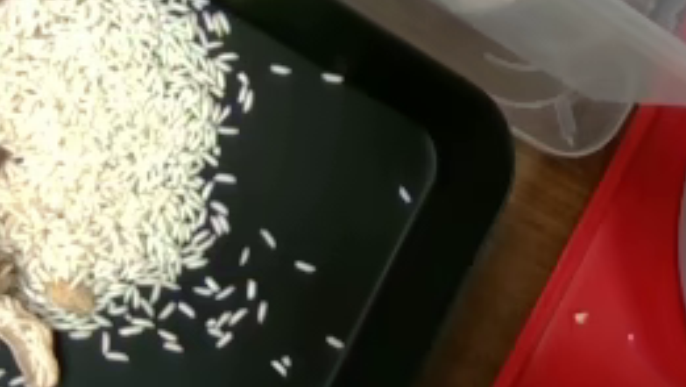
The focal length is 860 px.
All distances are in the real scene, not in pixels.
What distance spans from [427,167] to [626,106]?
7.5cm

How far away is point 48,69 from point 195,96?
0.136 ft

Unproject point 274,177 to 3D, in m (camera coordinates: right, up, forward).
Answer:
(-0.021, 0.005, 0.276)

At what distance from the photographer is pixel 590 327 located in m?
0.304

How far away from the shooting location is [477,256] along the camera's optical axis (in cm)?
25.5

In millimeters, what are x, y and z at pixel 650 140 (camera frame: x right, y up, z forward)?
(114, 19, 308)

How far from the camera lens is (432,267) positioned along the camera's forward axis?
271mm

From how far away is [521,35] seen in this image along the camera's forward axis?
0.254 metres

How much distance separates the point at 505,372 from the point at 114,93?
0.159m

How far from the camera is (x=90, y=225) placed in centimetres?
26.1

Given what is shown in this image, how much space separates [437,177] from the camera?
0.286m

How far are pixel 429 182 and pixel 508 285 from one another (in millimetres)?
48

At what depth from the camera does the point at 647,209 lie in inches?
12.14

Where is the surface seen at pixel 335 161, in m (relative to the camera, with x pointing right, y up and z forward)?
(-0.002, 0.010, 0.280)

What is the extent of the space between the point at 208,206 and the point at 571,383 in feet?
0.474

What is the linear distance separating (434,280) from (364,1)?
91mm

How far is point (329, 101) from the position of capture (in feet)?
0.915

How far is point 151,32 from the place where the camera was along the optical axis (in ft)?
0.866
